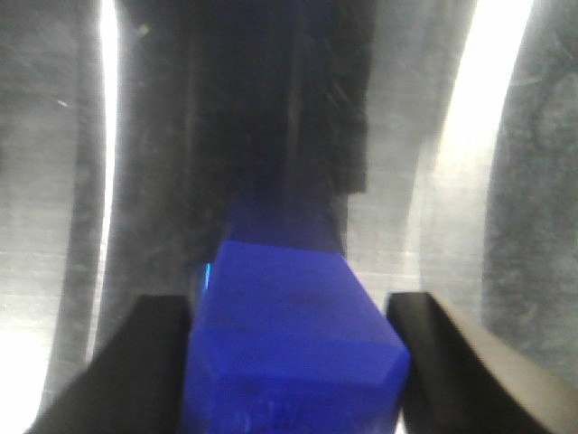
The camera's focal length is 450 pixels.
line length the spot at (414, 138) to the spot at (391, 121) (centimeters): 1.0
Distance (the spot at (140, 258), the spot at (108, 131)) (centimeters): 4.3
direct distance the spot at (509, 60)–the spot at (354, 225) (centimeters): 7.7
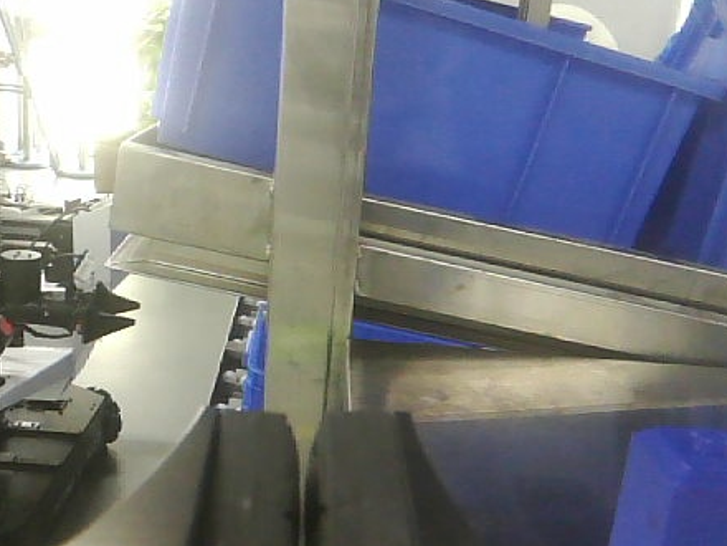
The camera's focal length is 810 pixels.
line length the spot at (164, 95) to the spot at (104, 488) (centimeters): 120.5
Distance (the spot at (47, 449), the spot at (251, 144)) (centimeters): 93.2
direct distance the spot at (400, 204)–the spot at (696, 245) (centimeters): 26.5
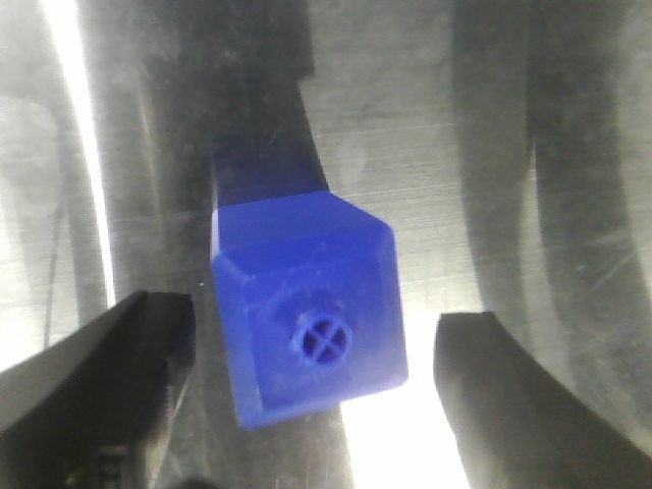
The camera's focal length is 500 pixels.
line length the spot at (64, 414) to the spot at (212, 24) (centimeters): 12.5
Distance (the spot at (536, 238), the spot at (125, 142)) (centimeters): 15.2
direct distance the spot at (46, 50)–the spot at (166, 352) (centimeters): 10.6
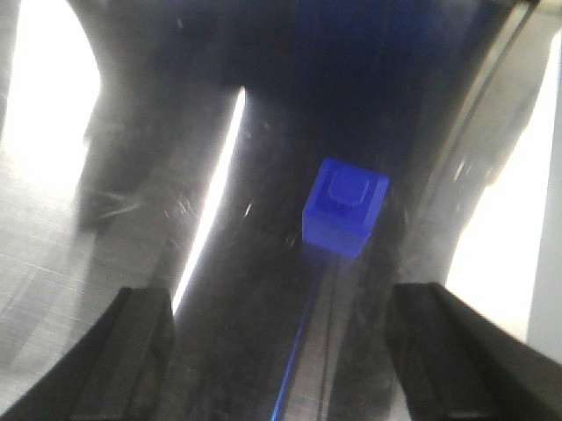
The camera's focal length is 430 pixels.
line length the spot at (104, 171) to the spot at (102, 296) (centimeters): 10.7
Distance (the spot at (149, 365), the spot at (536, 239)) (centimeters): 34.5
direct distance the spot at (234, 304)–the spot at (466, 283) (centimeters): 17.9
